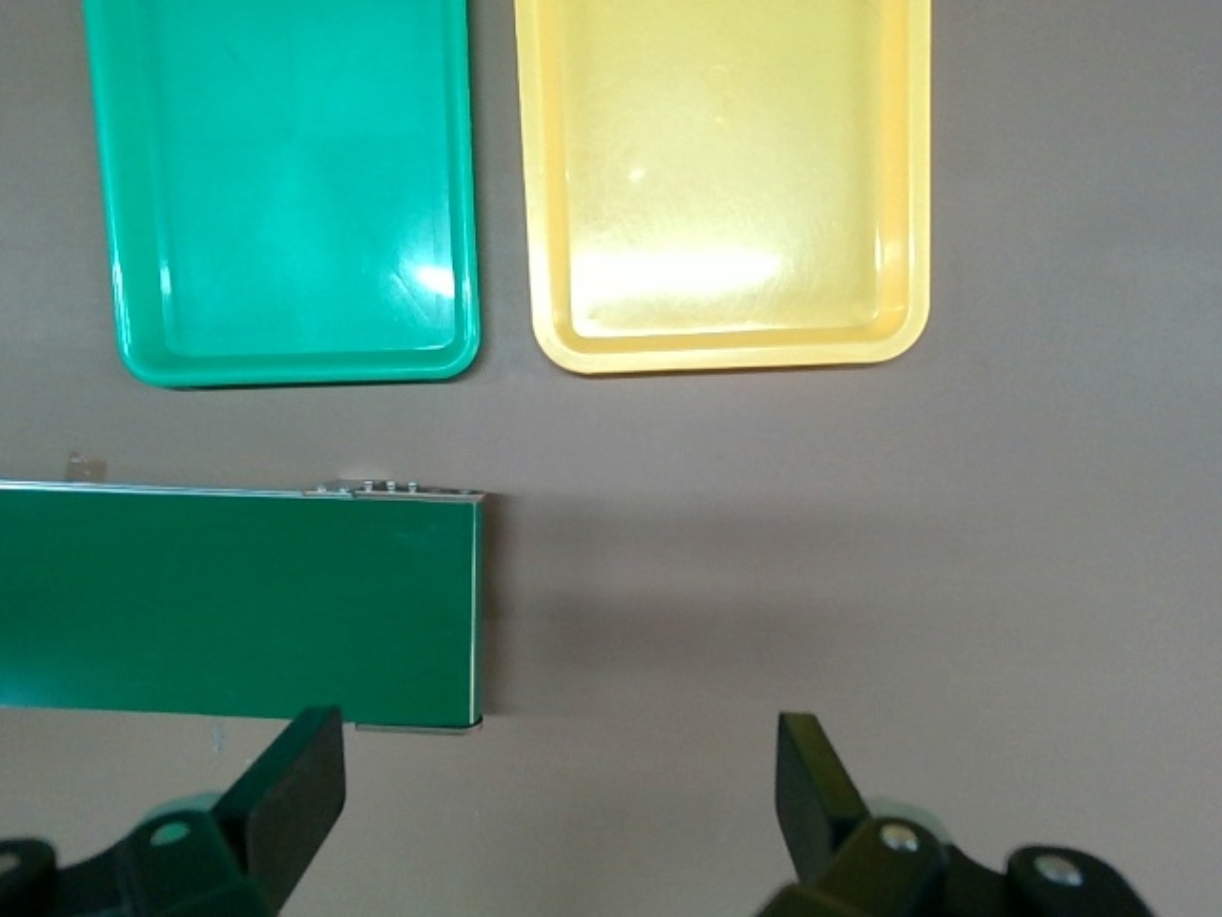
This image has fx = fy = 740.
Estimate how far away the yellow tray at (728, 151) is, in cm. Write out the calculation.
Actual size ≈ 26.7 cm
Edge pixels: (526, 186), (927, 186)
Size in the image = 927 - 526 = 401 px
Distance = focal length · actual size / size in the image = 740 · 26.7 / 401 = 49.3 cm
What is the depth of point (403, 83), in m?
0.506
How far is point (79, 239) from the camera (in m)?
0.522
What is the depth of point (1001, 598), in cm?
53.4
